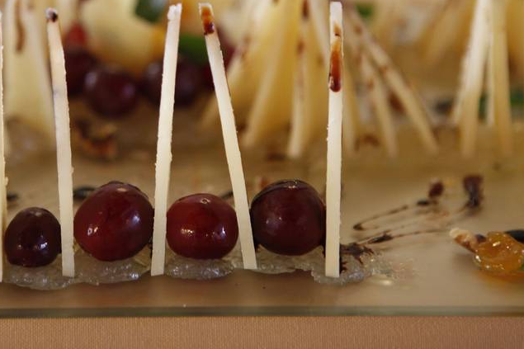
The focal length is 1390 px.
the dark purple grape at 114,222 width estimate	2.0 centimetres.
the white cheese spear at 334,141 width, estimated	0.4 centimetres.
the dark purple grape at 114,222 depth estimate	37.1 centimetres.
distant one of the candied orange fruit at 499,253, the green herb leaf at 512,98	The green herb leaf.
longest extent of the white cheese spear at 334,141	7.2 centimetres.
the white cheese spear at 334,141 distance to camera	36.8 centimetres.
